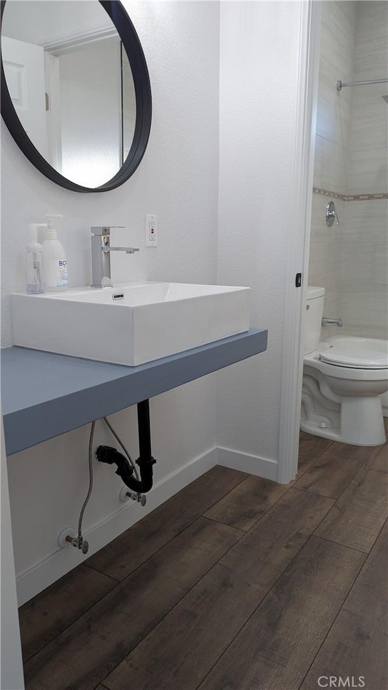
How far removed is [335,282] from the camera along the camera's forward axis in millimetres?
3428

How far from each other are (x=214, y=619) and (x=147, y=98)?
5.27 ft

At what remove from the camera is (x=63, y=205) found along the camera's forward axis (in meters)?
1.49

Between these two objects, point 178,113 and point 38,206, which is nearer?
point 38,206

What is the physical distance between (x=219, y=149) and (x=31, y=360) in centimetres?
138

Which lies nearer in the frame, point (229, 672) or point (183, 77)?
point (229, 672)

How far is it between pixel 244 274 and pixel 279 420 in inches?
24.8

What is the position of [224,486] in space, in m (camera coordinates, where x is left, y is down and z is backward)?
(-0.13, 0.60, -2.21)

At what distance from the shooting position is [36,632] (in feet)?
4.56

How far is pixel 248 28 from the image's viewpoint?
2.03 metres

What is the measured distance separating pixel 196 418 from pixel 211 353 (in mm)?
957

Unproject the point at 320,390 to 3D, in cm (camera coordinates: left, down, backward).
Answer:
(-69, 25, -285)

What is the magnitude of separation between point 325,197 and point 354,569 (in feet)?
6.99

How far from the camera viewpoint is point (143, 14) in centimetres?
170

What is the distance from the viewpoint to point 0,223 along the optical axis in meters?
1.30

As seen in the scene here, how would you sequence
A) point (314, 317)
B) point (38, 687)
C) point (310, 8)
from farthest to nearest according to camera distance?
1. point (314, 317)
2. point (310, 8)
3. point (38, 687)

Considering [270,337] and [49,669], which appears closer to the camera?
[49,669]

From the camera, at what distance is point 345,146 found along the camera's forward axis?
129 inches

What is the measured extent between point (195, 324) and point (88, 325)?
286mm

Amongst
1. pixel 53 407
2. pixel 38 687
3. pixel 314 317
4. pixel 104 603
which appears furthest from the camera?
pixel 314 317

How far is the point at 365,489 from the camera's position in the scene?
2.21 meters

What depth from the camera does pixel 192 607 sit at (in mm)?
1493

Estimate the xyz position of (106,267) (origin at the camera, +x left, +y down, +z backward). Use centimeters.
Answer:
(26, -23, -156)
